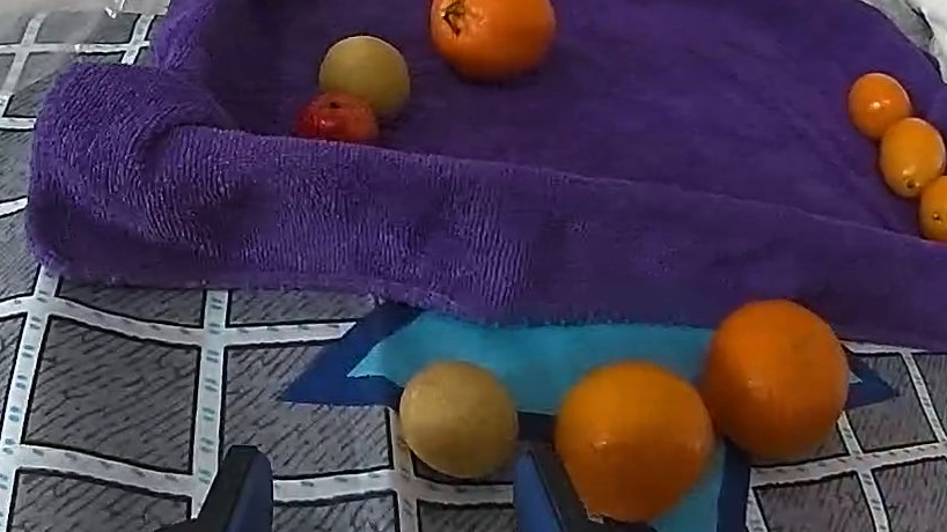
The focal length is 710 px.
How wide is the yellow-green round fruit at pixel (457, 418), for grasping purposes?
0.024 m
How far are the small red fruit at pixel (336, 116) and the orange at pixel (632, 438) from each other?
0.112 m
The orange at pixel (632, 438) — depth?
0.133 m
